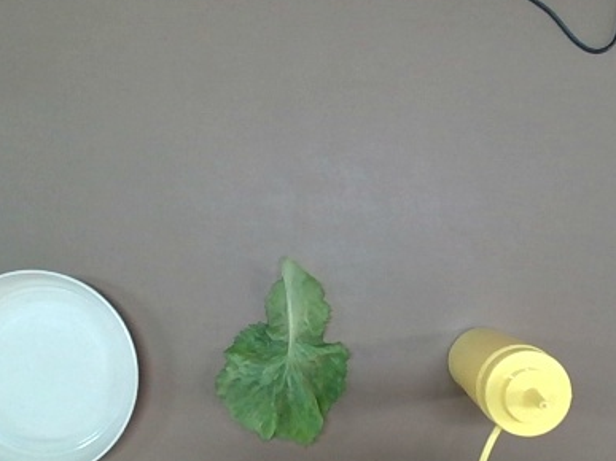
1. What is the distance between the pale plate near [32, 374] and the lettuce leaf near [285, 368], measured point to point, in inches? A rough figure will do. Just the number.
10
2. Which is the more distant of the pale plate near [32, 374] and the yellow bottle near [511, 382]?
pale plate
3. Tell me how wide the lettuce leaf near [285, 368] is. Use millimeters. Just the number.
112
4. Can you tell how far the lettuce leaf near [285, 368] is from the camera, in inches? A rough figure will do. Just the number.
23
